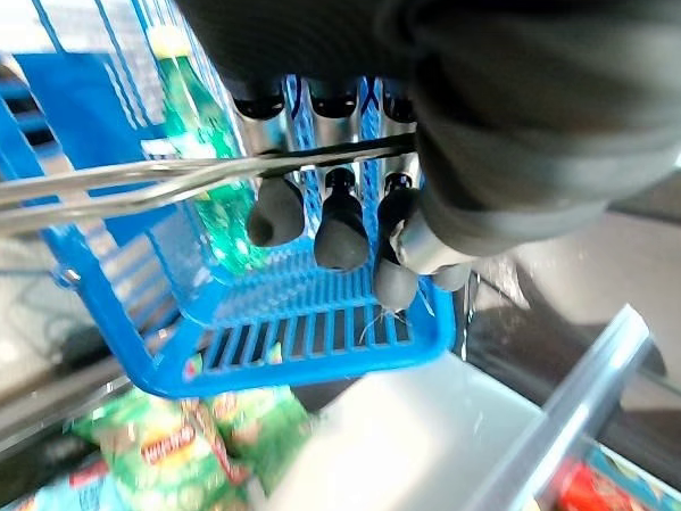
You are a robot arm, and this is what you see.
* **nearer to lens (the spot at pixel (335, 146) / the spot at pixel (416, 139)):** the spot at pixel (416, 139)
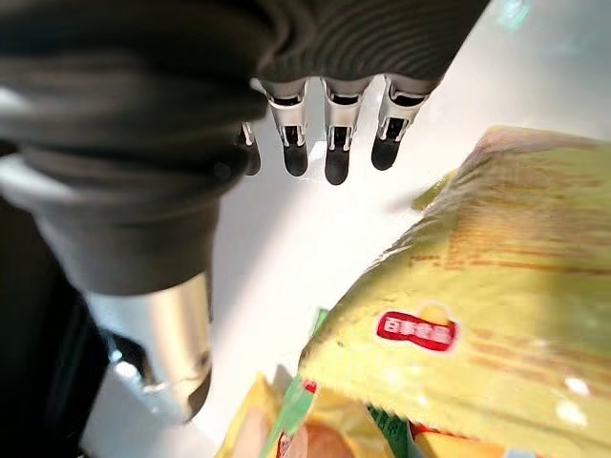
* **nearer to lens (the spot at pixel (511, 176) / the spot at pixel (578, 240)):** the spot at pixel (578, 240)
